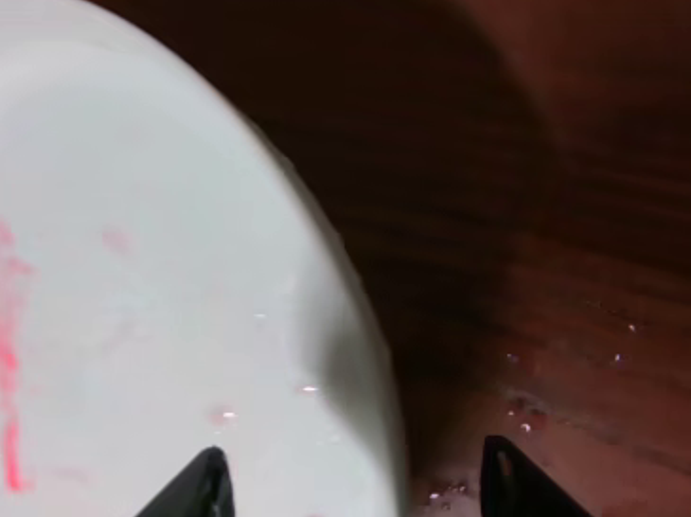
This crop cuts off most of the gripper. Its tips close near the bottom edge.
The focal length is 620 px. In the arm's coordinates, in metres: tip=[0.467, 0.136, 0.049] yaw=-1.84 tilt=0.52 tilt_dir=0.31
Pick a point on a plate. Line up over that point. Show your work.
Plate: pixel (82, 271)
Going straight down, the gripper lands at: (411, 411)
Gap right in the picture ≈ -0.084 m
Gap up in the picture ≈ 0.034 m
Picture right, in the arm's axes = (cos(yaw), sin(yaw)) = (cos(-1.84), sin(-1.84)) = (-0.266, -0.964)
Picture up, in the arm's axes = (-sin(yaw), cos(yaw)) = (0.964, -0.266)
Move = gap right × picture right + gap up × picture up = -0.084 × (-0.266, -0.964) + 0.034 × (0.964, -0.266) = (0.055, 0.072) m
Target = tip + move = (0.467, 0.136) + (0.055, 0.072) = (0.522, 0.208) m
Distance to move = √(0.055² + 0.072²) = 0.091 m
Already lined up (within 0.02 m)? 0.091 ≥ 0.02, so no
